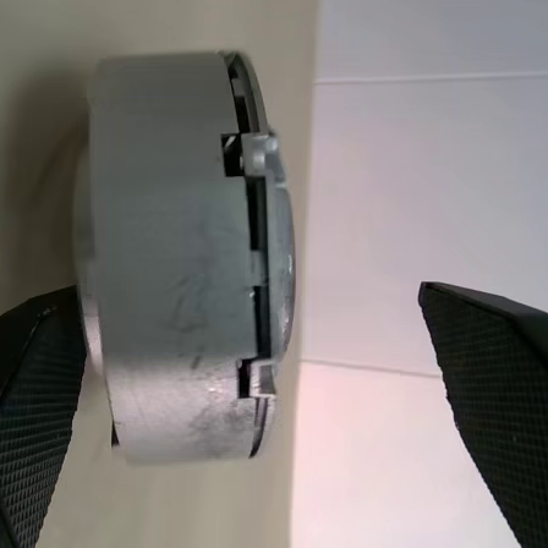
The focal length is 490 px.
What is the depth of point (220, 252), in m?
0.08
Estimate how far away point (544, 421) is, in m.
0.07
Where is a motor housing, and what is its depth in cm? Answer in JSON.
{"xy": [169, 268], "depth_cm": 7.8}
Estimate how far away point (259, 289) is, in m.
0.08
